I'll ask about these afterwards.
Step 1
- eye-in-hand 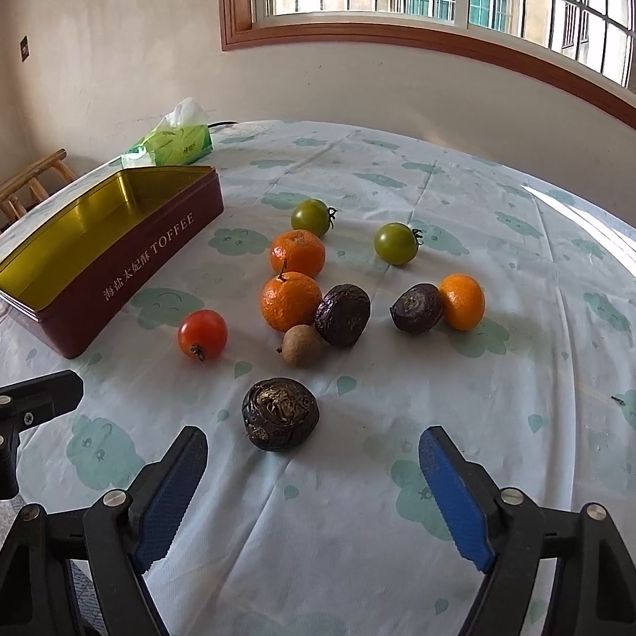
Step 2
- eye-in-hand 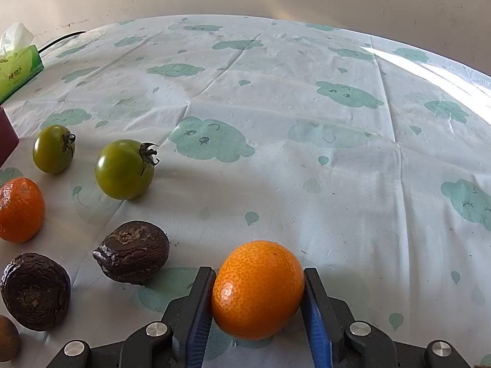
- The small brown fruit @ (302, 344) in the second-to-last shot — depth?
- The small brown fruit @ (302, 344) in the second-to-last shot sits about 18.7 cm away.
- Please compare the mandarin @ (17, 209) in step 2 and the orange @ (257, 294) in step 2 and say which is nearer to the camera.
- The orange is in front.
